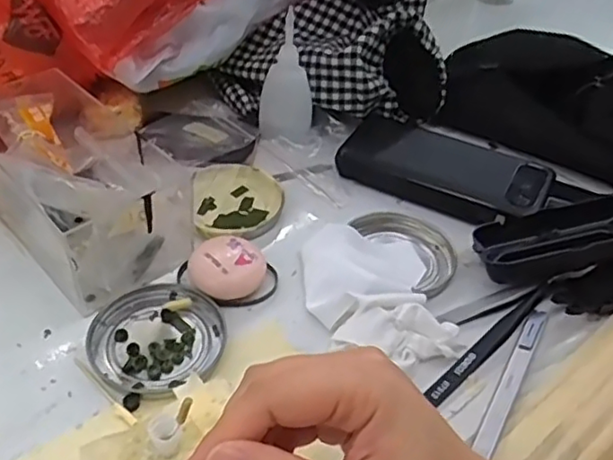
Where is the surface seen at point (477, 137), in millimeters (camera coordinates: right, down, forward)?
(149, -81, 562)

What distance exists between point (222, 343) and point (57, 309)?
107mm

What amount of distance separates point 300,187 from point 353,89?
96 mm

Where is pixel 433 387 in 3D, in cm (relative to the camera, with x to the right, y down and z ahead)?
(7.1, 8.9, 36.2)

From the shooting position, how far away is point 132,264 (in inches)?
15.90

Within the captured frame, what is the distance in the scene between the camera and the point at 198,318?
1.273ft

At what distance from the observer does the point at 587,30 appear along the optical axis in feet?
3.867

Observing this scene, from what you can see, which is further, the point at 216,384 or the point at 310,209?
the point at 310,209

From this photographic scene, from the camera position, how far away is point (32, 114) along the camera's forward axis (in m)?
0.463

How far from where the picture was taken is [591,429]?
346 millimetres

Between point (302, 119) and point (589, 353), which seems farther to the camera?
point (302, 119)

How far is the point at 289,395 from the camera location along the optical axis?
23.1cm

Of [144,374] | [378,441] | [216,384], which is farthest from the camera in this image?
[144,374]

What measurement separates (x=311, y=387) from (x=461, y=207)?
277 millimetres

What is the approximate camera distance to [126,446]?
289 millimetres

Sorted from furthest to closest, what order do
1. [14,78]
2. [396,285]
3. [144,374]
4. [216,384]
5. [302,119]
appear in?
[302,119] > [14,78] > [396,285] > [144,374] > [216,384]

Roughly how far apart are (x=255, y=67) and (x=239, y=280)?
0.239m

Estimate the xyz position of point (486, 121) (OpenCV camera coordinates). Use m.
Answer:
(0.154, -0.093, 0.556)

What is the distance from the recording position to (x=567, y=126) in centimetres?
54.6

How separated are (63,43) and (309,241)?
0.234 meters

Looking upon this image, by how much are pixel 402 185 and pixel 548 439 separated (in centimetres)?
21.3

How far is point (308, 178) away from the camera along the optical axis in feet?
1.630
